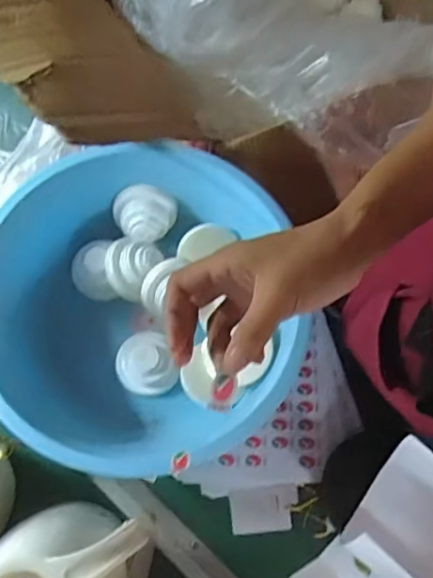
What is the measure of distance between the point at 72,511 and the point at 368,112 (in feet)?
2.04

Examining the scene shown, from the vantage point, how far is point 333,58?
0.77 metres

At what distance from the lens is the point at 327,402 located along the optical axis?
69.5cm

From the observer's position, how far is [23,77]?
62.7cm

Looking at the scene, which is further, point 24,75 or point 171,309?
point 24,75

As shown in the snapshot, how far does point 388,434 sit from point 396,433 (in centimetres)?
1.1

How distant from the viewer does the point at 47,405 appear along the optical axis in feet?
1.94

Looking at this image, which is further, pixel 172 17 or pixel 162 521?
pixel 172 17

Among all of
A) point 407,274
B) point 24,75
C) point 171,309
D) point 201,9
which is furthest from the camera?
point 201,9

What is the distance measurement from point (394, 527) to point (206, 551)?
0.720 feet

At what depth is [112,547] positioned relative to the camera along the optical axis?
1.609 feet

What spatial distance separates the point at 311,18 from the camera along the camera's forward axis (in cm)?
79.2

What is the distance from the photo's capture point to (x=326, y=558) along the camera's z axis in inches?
25.15

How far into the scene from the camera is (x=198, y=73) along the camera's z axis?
807 mm

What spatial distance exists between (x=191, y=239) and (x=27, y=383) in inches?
10.15

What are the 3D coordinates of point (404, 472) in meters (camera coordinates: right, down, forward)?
(0.214, 0.209, 0.621)

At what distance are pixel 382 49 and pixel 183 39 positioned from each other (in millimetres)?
269

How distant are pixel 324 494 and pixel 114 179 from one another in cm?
46.2

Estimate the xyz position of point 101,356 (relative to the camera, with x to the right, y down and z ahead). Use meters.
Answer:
(-0.148, 0.087, 0.703)

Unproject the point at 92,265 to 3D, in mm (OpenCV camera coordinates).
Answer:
(-158, -30, 702)

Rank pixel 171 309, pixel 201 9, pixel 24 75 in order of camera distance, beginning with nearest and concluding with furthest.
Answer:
pixel 171 309, pixel 24 75, pixel 201 9

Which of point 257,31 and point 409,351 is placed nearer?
point 409,351

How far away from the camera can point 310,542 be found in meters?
0.64
